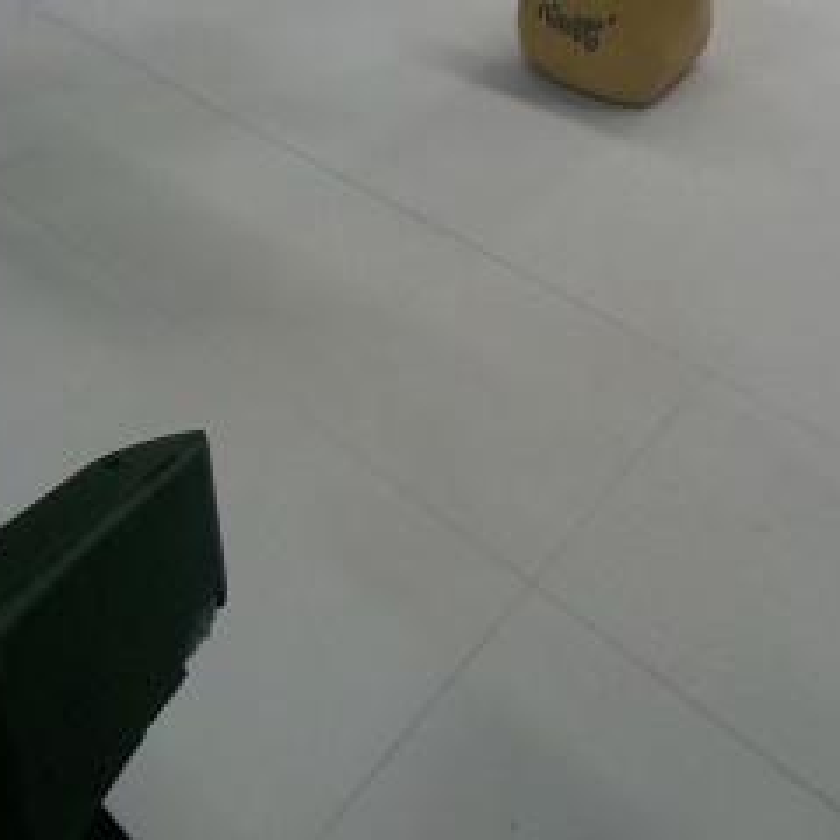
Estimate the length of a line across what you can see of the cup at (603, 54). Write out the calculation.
Actual size ≈ 7.8 cm
Edge pixels: (523, 54), (701, 54)
Size in pixels = 701 - 523 = 178 px
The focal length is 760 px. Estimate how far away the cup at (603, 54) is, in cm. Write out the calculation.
Depth = focal length × actual size / size in pixels = 760 × 7.8 / 178 = 33.3 cm
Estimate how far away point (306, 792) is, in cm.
18.6
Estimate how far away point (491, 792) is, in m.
0.183
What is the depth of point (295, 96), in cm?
35.0
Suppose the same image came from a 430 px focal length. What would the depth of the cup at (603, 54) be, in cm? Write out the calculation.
Depth = focal length × actual size / size in pixels = 430 × 7.8 / 178 = 18.8 cm
